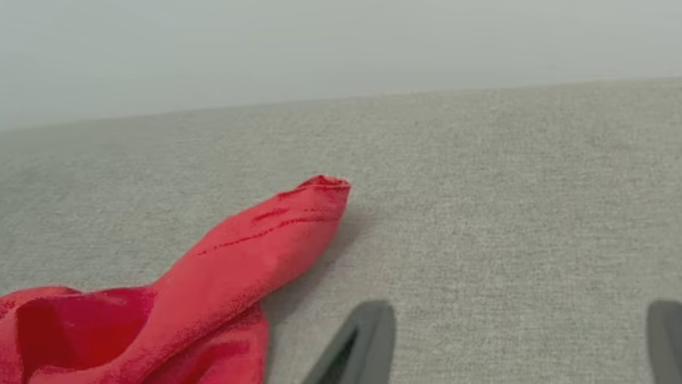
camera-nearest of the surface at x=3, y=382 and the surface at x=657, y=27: the surface at x=3, y=382
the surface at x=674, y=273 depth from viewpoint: 25.1 centimeters
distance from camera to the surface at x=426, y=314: 27.2 centimeters
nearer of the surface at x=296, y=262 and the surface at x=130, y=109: the surface at x=296, y=262
